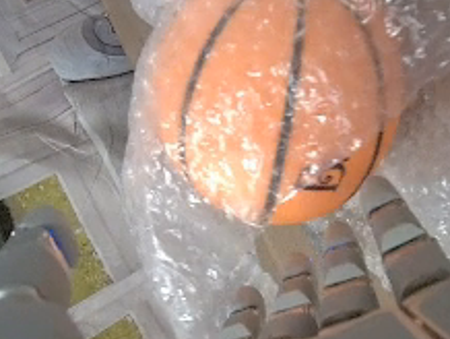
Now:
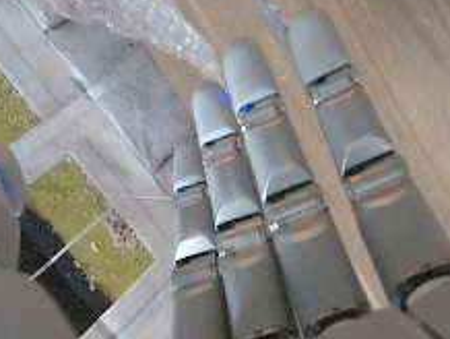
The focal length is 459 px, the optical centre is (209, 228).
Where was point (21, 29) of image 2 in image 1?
[109, 204]
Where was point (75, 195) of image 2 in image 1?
out of view
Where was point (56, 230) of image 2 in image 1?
out of view
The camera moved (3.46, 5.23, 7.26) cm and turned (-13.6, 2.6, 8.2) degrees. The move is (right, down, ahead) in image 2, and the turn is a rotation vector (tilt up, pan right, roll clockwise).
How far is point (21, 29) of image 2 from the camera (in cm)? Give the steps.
In image 1: (109, 204)
Lens distortion: small, but non-square pixels can throw off triangulation
Estimated depth ≈ 50.5 cm
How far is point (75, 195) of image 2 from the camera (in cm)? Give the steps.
In image 1: out of view, so can't triangulate
Estimated depth ≈ 49.9 cm
